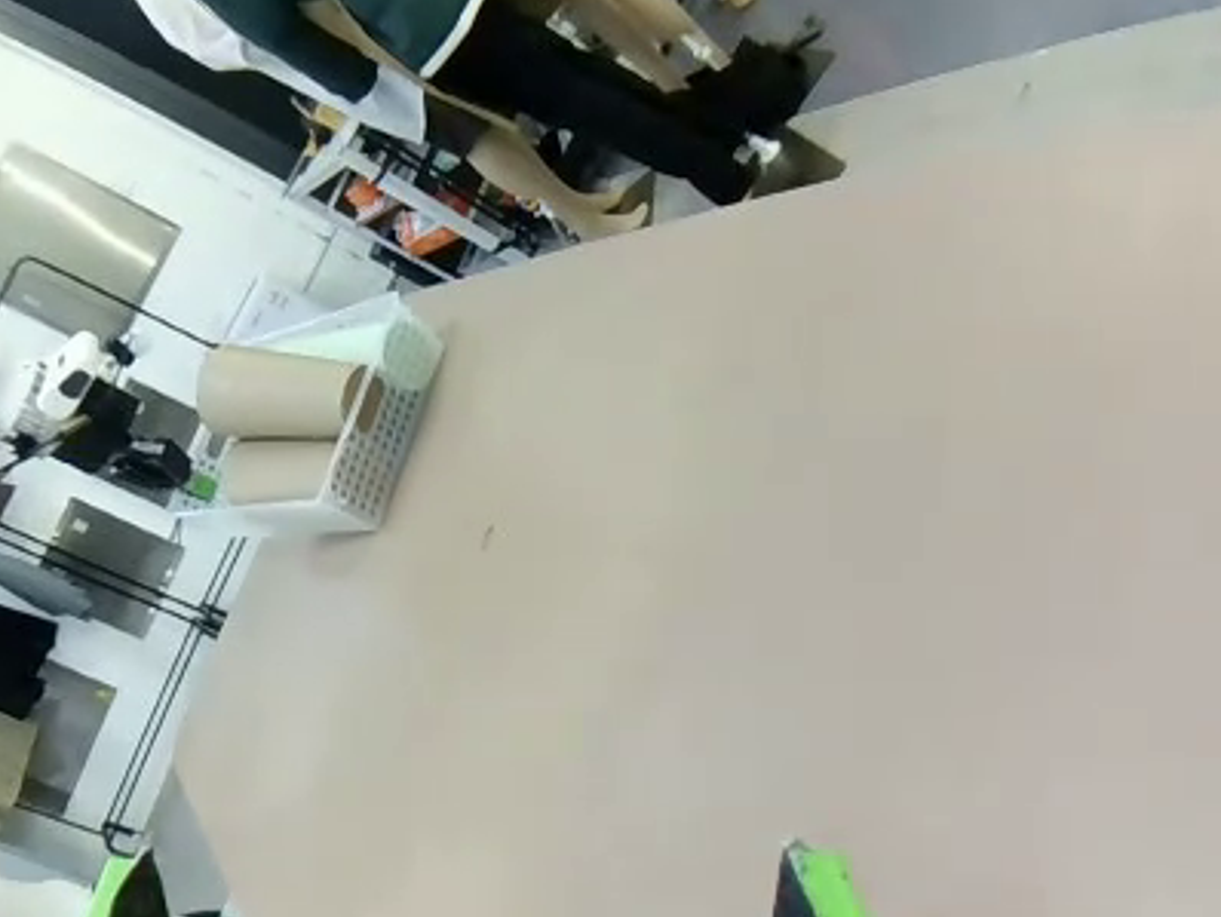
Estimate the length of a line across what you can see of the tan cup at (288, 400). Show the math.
Actual span ≈ 7.3 cm
Edges: (288, 357), (288, 437)
Span in the image = 437 − 357 = 80 px
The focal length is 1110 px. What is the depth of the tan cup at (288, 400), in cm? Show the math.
Depth = focal length × actual span ÷ span in the image = 1110 × 7.3 ÷ 80 = 101.3 cm
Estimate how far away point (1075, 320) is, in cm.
38.3
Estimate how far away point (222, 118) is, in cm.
439.1
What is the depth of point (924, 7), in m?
2.061
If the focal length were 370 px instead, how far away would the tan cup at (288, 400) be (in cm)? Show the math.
Depth = focal length × actual span ÷ span in the image = 370 × 7.3 ÷ 80 = 33.8 cm
